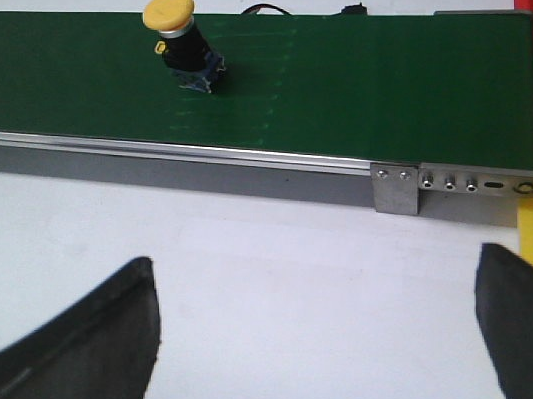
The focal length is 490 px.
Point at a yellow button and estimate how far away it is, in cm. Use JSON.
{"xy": [168, 12], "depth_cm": 34.6}
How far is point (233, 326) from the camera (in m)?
0.361
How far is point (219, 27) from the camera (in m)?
0.443
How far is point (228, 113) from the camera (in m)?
0.385
